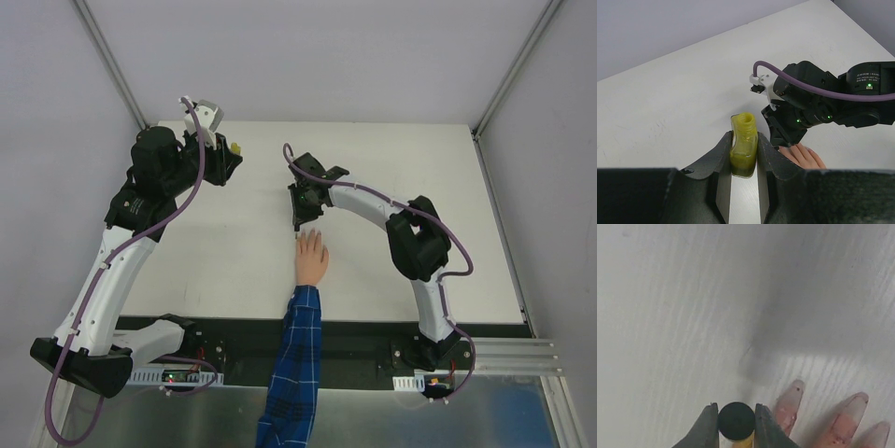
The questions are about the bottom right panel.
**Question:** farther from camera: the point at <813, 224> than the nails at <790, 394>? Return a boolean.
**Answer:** false

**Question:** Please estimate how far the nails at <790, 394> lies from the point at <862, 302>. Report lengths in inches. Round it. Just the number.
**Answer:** 2

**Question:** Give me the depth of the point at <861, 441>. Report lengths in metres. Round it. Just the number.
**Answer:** 0.18

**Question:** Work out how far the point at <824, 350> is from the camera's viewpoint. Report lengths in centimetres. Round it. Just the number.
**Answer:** 17

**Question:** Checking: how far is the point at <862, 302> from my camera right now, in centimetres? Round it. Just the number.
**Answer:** 16

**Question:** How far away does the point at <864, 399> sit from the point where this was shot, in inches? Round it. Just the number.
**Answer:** 7

